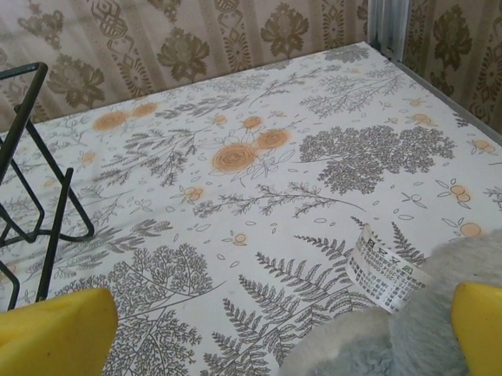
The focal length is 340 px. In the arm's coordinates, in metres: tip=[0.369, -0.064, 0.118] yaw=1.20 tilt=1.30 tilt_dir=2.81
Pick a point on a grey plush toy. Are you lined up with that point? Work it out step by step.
Grey plush toy: at (370, 345)
Going straight down, the gripper lands at: (303, 370)
Error right in the picture: about 0.026 m
Error up in the picture: about 0.006 m
Picture right, in the arm's axes = (cos(yaw), sin(yaw)) = (cos(1.20), sin(1.20)) = (0.362, 0.932)
Picture up, in the arm's axes = (-sin(yaw), cos(yaw)) = (-0.932, 0.362)
Move = error right * picture right + error up * picture up = 0.026 * (0.362, 0.932) + 0.006 * (-0.932, 0.362) = (0.004, 0.026) m
New position = tip + move = (0.369, -0.064) + (0.004, 0.026) = (0.373, -0.038) m
Length of the move = sqrt(0.004^2 + 0.026^2) = 0.026 m
Lined up (within 0.02 m)? 0.026 >= 0.02, so no
